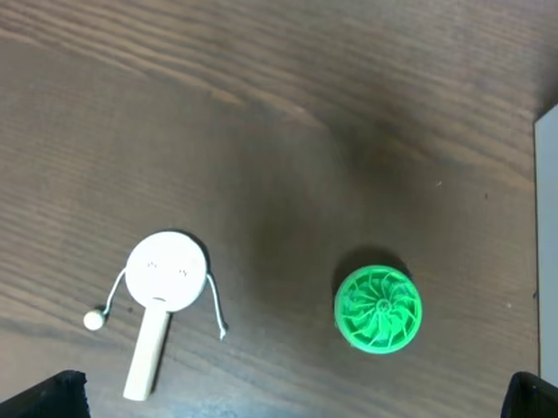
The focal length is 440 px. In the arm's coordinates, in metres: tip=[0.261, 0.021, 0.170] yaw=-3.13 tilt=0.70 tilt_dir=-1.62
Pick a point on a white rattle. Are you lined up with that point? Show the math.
White rattle: pixel (166, 269)
Spot straight below the gripper: (273, 366)
Offset right in the image ≈ -0.068 m
Offset up in the image ≈ 0.058 m
Image right, in the arm's axes = (cos(yaw), sin(yaw)) = (cos(-3.13), sin(-3.13)) = (-1.000, -0.012)
Image up, in the arm's axes = (-sin(yaw), cos(yaw)) = (0.012, -1.000)
Move = offset right × image right + offset up × image up = -0.068 × (-1.000, -0.012) + 0.058 × (0.012, -1.000) = (0.069, -0.057) m
Target = tip + move = (0.261, 0.021) + (0.069, -0.057) = (0.330, -0.036) m
Distance to move = √(0.069² + (-0.057)²) = 0.089 m
Lined up (within 0.02 m)? 0.089 ≥ 0.02, so no
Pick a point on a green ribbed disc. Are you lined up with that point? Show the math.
Green ribbed disc: pixel (376, 302)
Spot straight below the gripper: (273, 366)
Offset right in the image ≈ 0.058 m
Offset up in the image ≈ 0.037 m
Image right, in the arm's axes = (cos(yaw), sin(yaw)) = (cos(-3.13), sin(-3.13)) = (-1.000, -0.012)
Image up, in the arm's axes = (-sin(yaw), cos(yaw)) = (0.012, -1.000)
Move = offset right × image right + offset up × image up = 0.058 × (-1.000, -0.012) + 0.037 × (0.012, -1.000) = (-0.058, -0.038) m
Target = tip + move = (0.261, 0.021) + (-0.058, -0.038) = (0.203, -0.017) m
Distance to move = √((-0.058)² + (-0.038)²) = 0.069 m
Lined up (within 0.02 m)? 0.069 ≥ 0.02, so no
